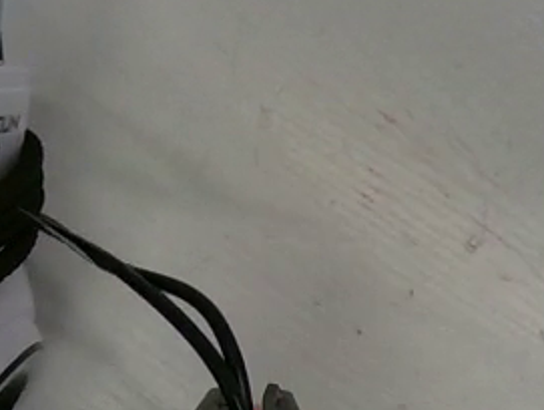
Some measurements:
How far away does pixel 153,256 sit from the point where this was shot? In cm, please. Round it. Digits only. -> 21
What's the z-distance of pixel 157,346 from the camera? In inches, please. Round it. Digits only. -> 8
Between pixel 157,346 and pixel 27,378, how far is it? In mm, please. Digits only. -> 37
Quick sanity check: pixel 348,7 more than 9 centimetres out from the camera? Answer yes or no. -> yes
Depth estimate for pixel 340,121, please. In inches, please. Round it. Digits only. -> 8
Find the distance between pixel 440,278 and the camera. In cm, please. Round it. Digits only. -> 21
